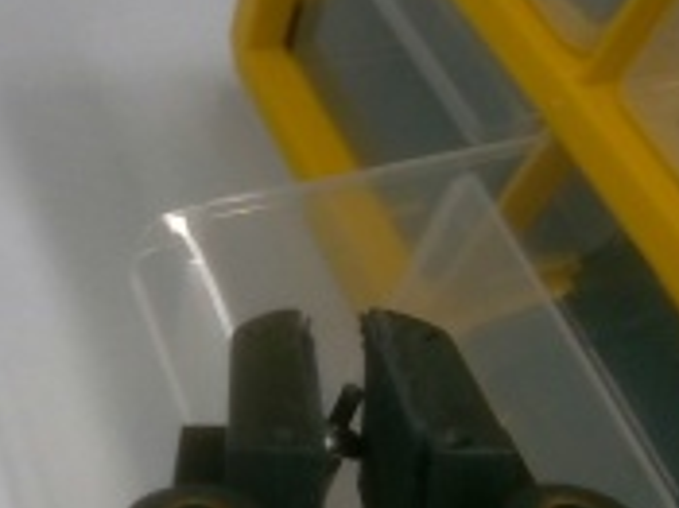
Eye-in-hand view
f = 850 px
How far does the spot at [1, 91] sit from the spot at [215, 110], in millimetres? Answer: 79 mm
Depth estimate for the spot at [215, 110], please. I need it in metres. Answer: 0.326 m
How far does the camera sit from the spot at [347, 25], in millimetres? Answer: 283 mm
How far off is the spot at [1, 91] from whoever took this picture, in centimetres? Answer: 30.4 cm
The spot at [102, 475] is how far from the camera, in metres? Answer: 0.233 m
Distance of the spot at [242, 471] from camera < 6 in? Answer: yes
